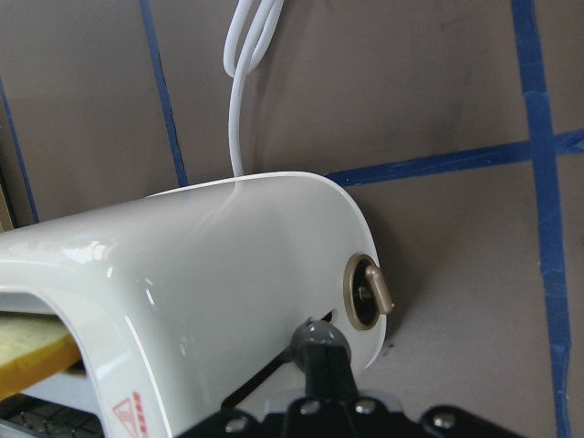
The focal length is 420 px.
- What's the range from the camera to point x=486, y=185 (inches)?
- 8.6 in
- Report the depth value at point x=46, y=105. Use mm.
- 412 mm
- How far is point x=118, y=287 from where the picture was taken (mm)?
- 140 mm
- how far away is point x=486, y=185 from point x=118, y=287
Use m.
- 0.180 m
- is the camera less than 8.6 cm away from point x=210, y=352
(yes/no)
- No
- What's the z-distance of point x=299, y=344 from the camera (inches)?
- 6.5 in
